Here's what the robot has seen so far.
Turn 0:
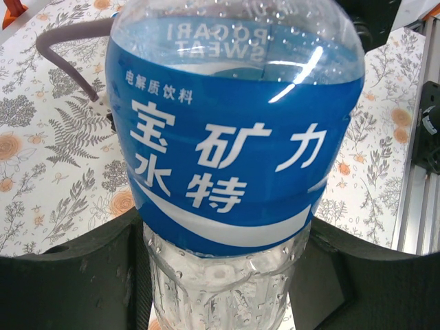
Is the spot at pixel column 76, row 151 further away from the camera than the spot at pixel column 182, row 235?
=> yes
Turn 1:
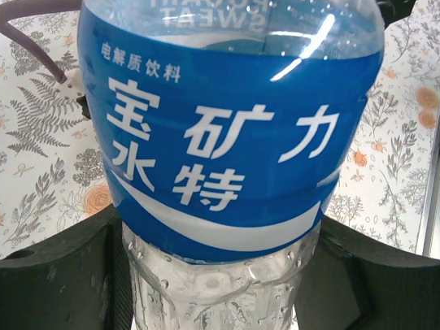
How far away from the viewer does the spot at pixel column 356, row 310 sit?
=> about 7 centimetres
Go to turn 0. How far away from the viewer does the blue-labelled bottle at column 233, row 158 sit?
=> about 5 centimetres
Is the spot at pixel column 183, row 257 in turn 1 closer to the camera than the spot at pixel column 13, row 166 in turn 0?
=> yes
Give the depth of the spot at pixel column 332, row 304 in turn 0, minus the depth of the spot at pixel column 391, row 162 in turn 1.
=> -38 centimetres
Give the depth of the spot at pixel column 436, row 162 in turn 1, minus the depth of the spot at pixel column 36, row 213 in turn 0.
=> 11 centimetres
